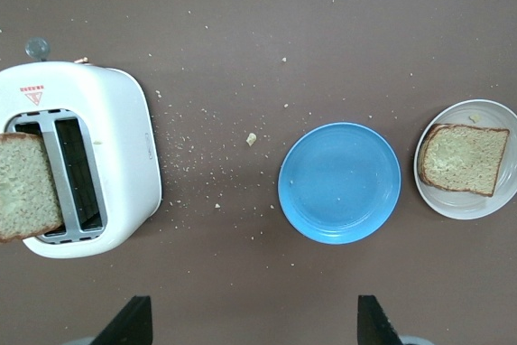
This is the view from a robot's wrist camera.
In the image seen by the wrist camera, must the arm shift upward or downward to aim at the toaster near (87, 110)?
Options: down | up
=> up
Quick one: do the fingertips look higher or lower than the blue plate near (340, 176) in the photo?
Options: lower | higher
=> lower
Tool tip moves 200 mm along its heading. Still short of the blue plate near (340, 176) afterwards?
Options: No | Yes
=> Yes
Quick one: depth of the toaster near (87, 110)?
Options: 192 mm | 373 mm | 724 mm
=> 373 mm
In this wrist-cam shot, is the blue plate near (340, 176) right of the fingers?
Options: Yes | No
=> Yes
